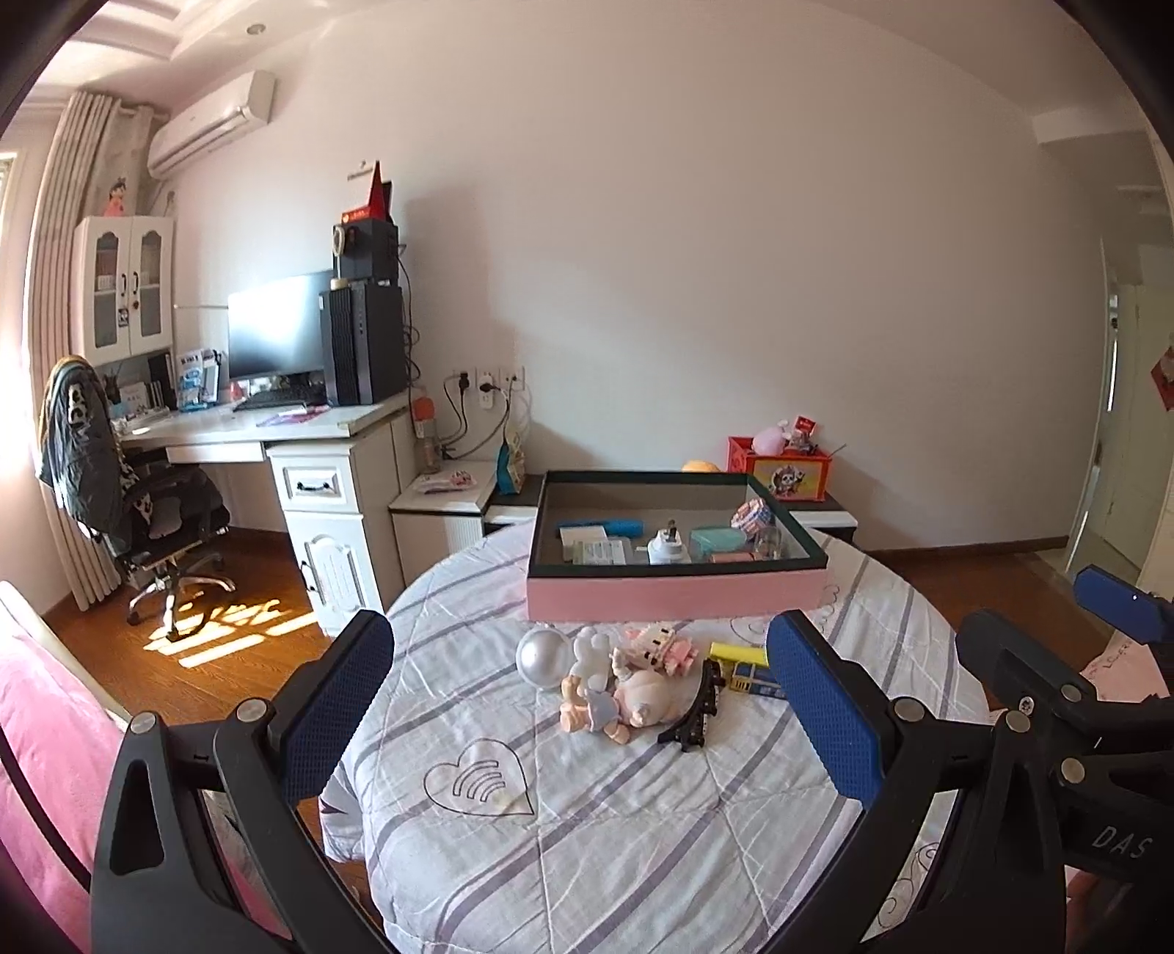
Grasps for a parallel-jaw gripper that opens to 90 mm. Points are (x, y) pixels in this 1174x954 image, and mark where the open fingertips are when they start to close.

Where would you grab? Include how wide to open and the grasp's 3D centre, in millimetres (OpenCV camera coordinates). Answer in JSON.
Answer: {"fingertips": [[569, 658], [673, 680]], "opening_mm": 79, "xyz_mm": [32, 135, 307]}

